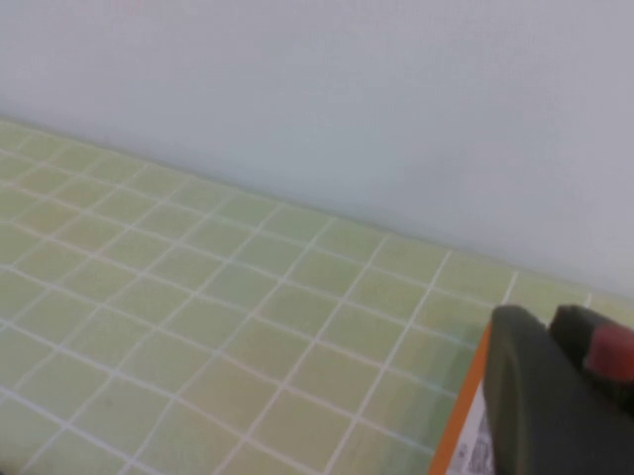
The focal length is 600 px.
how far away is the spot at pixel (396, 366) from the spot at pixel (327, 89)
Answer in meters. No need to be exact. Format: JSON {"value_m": 0.20}
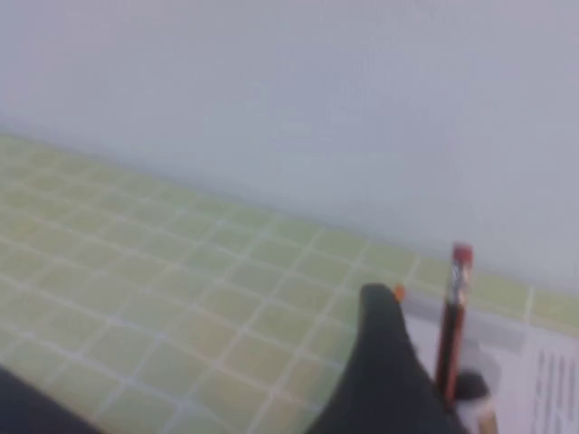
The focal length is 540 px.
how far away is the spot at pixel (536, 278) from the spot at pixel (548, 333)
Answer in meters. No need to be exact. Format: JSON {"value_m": 0.08}
